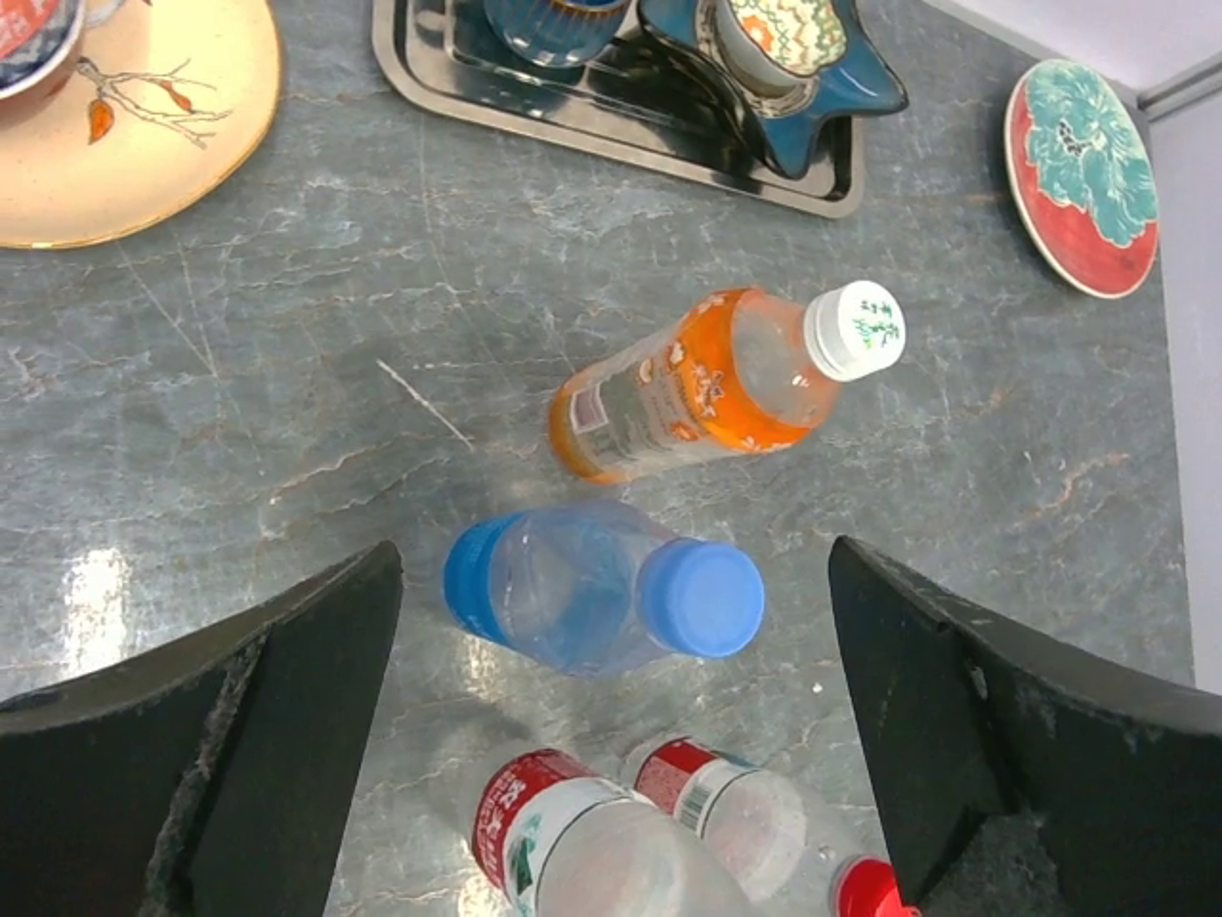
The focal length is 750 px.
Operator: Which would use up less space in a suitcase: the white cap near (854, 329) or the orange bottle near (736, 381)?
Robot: the white cap
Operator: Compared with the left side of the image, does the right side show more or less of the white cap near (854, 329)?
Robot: more
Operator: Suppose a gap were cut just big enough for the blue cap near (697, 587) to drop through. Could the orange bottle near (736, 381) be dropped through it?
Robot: no
